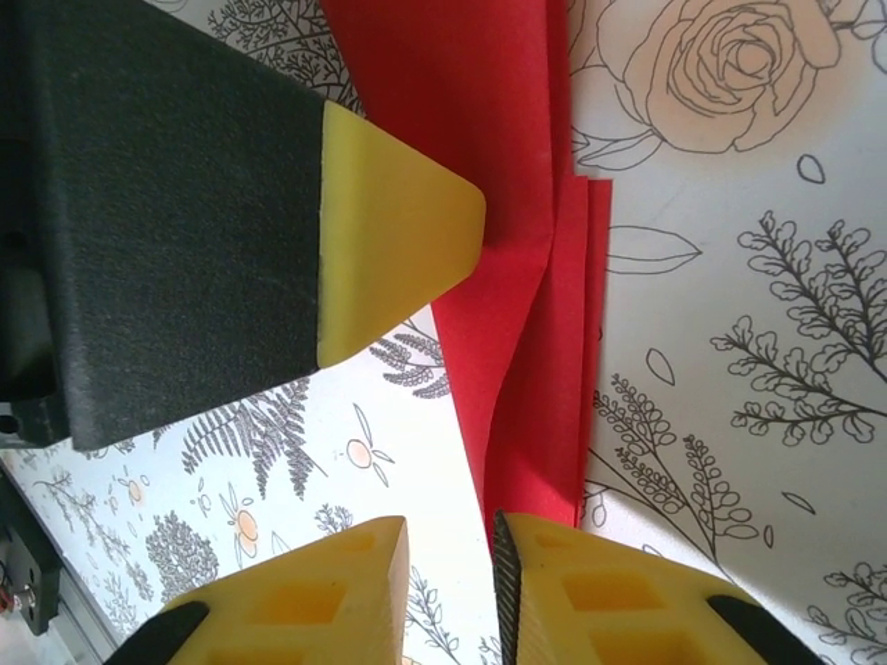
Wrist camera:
How far past the fingertips, in the pointing direction, is the red paper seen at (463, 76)? approximately 4.3 cm
How far is the red paper from the tool's pointing line, up or down, in the wrist camera image? up: 7.2 cm
